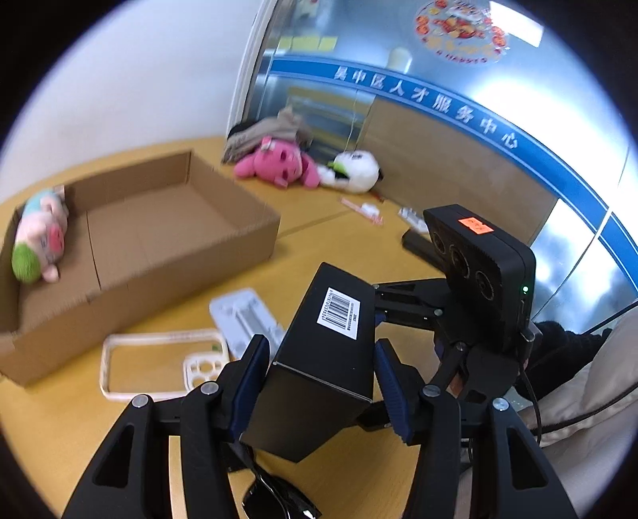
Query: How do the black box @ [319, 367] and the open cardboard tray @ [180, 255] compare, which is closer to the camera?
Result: the black box
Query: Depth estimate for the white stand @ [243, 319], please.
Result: about 25.5cm
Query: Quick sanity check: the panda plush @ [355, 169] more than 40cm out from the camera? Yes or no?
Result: yes
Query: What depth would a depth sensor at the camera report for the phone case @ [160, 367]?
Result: about 19.7cm
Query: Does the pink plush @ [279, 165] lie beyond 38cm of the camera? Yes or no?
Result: yes
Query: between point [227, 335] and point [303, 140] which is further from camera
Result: point [303, 140]
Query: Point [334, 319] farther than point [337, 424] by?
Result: about 3.2cm
